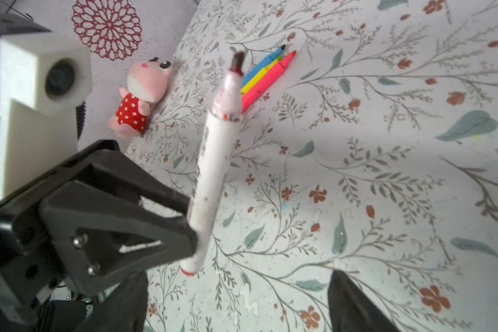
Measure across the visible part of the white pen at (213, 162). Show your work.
True span: about 1.5 cm
Endpoints: (197, 159), (229, 166)
Apparent span = sqrt((229 - 197)^2 + (166 - 159)^2) = 33 px
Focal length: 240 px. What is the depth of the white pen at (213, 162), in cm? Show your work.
Distance from the camera = focal length * true span / apparent span = 240 * 1.5 / 33 = 10.9 cm
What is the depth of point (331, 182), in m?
0.23
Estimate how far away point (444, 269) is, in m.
0.16
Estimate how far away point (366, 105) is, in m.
0.24
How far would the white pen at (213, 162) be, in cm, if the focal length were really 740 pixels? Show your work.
Distance from the camera = focal length * true span / apparent span = 740 * 1.5 / 33 = 33.6 cm
